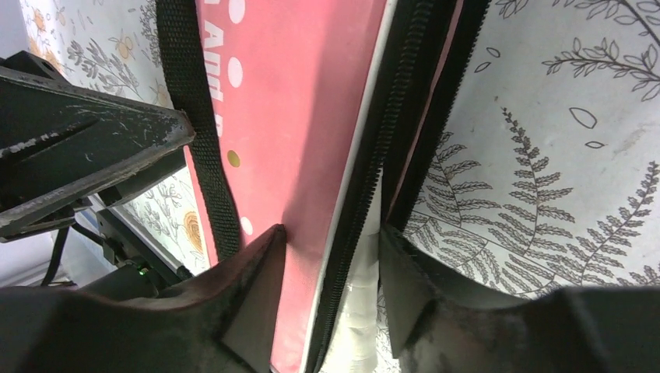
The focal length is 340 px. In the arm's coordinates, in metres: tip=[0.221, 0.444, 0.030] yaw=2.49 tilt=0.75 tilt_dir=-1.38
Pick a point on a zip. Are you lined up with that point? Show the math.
Zip: pixel (420, 22)
Going straight down, the gripper lands at: (331, 231)
Offset right in the picture ≈ 0.037 m
Offset up in the picture ≈ 0.081 m
Picture right, in the arm's axes = (cos(yaw), sin(yaw)) = (cos(2.49), sin(2.49)) = (-0.795, 0.606)
Picture up, in the arm's axes = (-sin(yaw), cos(yaw)) = (-0.606, -0.795)
Move = offset right × picture right + offset up × picture up = 0.037 × (-0.795, 0.606) + 0.081 × (-0.606, -0.795) = (-0.079, -0.042) m
Goal = tip + move = (0.221, 0.444) + (-0.079, -0.042) = (0.142, 0.402) m
Length of the move = √((-0.079)² + (-0.042)²) = 0.089 m
Lined up (within 0.02 m)? 0.089 ≥ 0.02, so no
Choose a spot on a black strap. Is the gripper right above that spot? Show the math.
Black strap: pixel (182, 54)
Going straight down, the gripper lands at: (331, 231)
Offset right in the picture ≈ -0.065 m
Offset up in the picture ≈ 0.074 m
Picture right, in the arm's axes = (cos(yaw), sin(yaw)) = (cos(2.49), sin(2.49)) = (-0.795, 0.606)
Picture up, in the arm's axes = (-sin(yaw), cos(yaw)) = (-0.606, -0.795)
Move = offset right × picture right + offset up × picture up = -0.065 × (-0.795, 0.606) + 0.074 × (-0.606, -0.795) = (0.007, -0.098) m
Goal = tip + move = (0.221, 0.444) + (0.007, -0.098) = (0.228, 0.346) m
Length of the move = √(0.007² + (-0.098)²) = 0.098 m
Lined up (within 0.02 m)? 0.098 ≥ 0.02, so no
